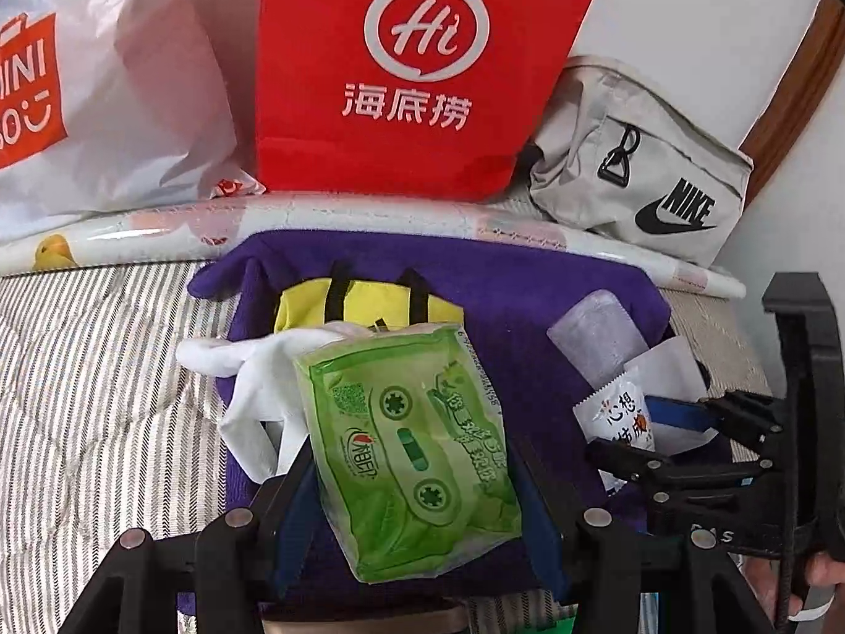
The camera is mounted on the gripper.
will need to grip the green tissue pack at (411, 462), how wide is it
0.053 m
How far does the purple towel at (516, 301) lie from the point of view of this shot?
0.276 m
Pick the farther one: the patterned roll at (361, 214) or the green tissue pack at (411, 462).
the patterned roll
The purple towel at (516, 301) from the grey pouch at (640, 177), distance?
0.192 m
Which has the larger distance to the camera, the red paper bag at (423, 60) or the grey pouch at (640, 177)?
the grey pouch
